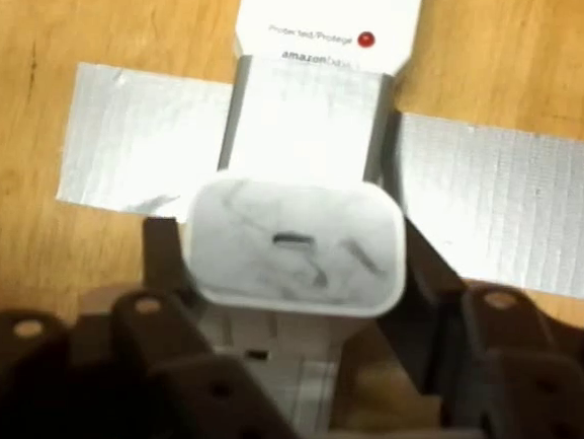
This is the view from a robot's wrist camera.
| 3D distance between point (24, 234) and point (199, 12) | 9.3 centimeters |
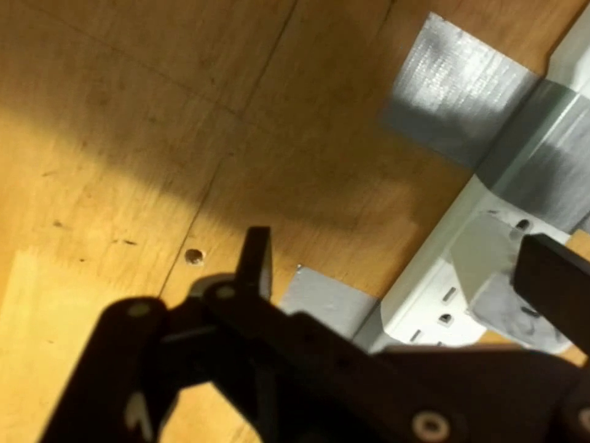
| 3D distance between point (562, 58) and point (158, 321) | 17.1 centimeters |
